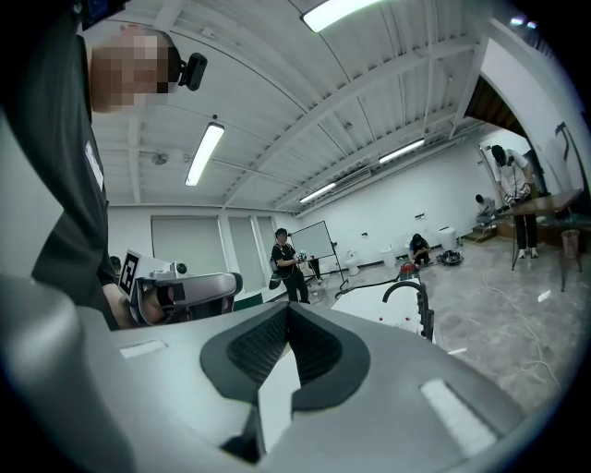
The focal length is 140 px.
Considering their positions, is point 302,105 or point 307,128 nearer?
point 302,105

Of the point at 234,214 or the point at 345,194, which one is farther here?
the point at 345,194

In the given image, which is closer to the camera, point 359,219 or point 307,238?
point 307,238

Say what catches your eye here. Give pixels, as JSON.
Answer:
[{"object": "faucet", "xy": [423, 302]}]

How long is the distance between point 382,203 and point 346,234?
5.160 feet

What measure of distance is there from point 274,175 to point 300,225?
109.32 inches

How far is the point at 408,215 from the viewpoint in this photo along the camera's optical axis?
3.472 metres

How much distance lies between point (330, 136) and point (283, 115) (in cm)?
103.2

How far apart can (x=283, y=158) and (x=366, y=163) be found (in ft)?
8.131

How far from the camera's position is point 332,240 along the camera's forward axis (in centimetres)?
506.6

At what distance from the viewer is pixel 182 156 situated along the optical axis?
140.0 cm

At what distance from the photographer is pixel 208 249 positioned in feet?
10.158

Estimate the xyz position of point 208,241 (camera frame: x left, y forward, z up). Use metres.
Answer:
(2.088, 3.151, -0.206)

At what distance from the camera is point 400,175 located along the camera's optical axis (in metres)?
3.515

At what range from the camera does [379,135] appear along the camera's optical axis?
2388mm

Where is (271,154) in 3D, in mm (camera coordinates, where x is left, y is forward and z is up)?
(348, 2174, 1335)

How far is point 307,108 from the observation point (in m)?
1.589

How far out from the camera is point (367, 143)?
8.658 ft
